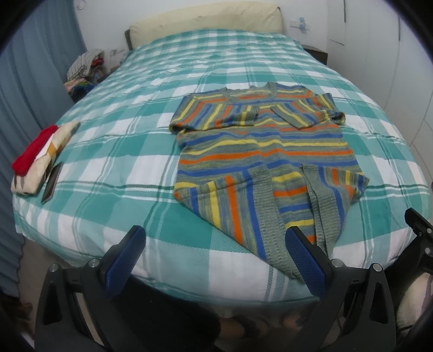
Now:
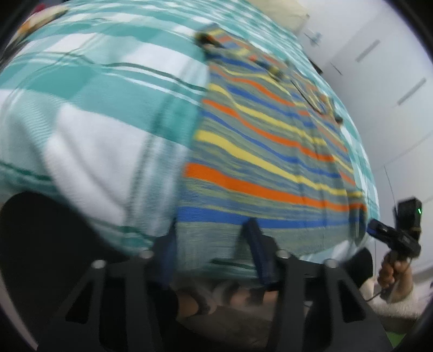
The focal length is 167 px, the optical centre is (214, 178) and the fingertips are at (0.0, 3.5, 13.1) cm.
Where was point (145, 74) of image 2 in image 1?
[140, 190]
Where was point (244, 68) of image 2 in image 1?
[208, 141]
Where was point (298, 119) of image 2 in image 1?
[260, 166]
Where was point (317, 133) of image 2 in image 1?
[287, 168]
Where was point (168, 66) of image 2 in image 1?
[151, 177]
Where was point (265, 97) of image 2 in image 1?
[226, 162]
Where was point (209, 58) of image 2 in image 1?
[181, 148]
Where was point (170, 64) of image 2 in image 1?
[153, 174]
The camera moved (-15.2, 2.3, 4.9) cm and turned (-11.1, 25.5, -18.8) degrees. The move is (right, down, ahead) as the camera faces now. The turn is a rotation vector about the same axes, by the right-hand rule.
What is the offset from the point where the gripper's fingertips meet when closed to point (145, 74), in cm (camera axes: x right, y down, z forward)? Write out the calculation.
In image 1: (140, 190)
Lens distortion: significant, but it mostly cancels in the depth
Without the rotation = (140, 190) rotated by (11.1, -25.5, 18.8) degrees = (23, 104)
Shift in x = 23 - 145 = -122 px
Pixels from centre = 23 - 214 = -191 px
Depth = (focal length × move right - pixels from centre × move ahead) / shift = (167 × (-15.2) - (-191) × 4.9) / (-122) = (-2538.4 - (-935.9)) / (-122) = -1602.5 / (-122) = 13.1 cm
Right of the camera ≈ -6.8 cm
Down from the camera ≈ -10.3 cm
From the fingertips = (right, down, depth) - fingertips = (-6.8, -10.3, 13.1) - (0.0, 3.5, 13.1) = (-6.8, -13.8, 0.0) cm
Would closing now pinch that exact spot? no
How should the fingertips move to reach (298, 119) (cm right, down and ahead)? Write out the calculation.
In image 1: (260, 166)
Lens distortion: too large to triangulate
Depth ≈ 20.9 cm
Right of the camera ≈ 12.2 cm
Down from the camera ≈ -8.5 cm
From the fingertips = (right, down, depth) - fingertips = (12.2, -8.5, 20.9) - (0.0, 3.5, 13.1) = (12.2, -12.0, 7.8) cm
Would closing now pinch that exact spot? no
